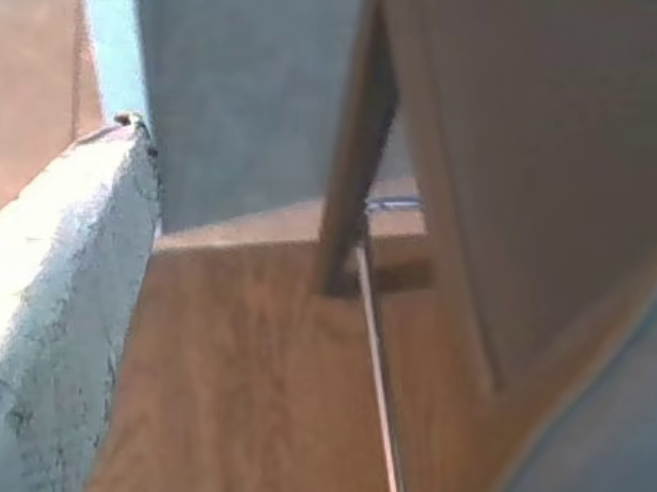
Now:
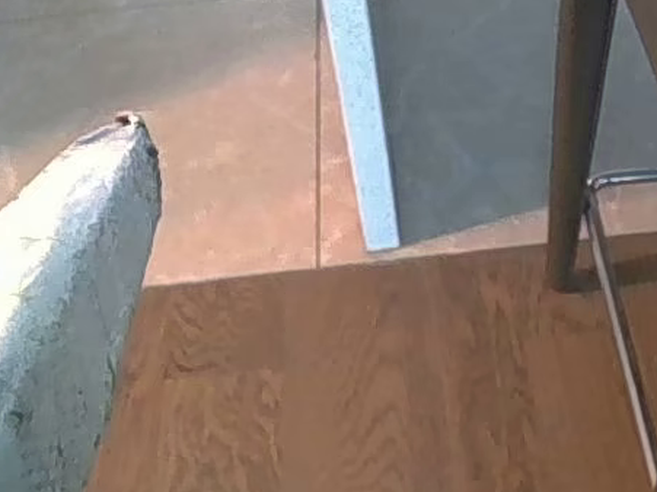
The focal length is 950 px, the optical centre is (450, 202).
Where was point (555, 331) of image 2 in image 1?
[317, 340]
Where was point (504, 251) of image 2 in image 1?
[271, 247]
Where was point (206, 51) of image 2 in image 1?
out of view
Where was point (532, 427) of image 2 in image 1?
[287, 444]
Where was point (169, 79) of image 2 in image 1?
out of view
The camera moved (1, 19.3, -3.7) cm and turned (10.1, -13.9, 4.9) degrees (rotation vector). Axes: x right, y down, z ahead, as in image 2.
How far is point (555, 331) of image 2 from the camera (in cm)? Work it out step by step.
Same point in image 1: (317, 340)
Lens distortion: small
Without the rotation = (317, 340) rotated by (-10.1, 13.9, -4.9) degrees = (569, 519)
Disparity in y = 519 - 331 = 188 px
Pixels from centre = 519 - 202 = 317 px
Depth = (focal length * move down - pixels from centre * move ahead) / disparity = (950 * 19.3 - 317 * (-3.7)) / 188 = (18335 - (-1172.9)) / 188 = 19507.9 / 188 = 103.8 cm
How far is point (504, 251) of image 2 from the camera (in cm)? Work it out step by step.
Same point in image 1: (271, 247)
Lens distortion: small
Without the rotation = (271, 247) rotated by (-10.1, 13.9, -4.9) degrees = (514, 422)
Disparity in y = 422 - 251 = 171 px
Pixels from centre = 422 - 202 = 220 px
Depth = (focal length * move down - pixels from centre * move ahead) / disparity = (950 * 19.3 - 220 * (-3.7)) / 171 = (18335 - (-814)) / 171 = 19149 / 171 = 112.0 cm
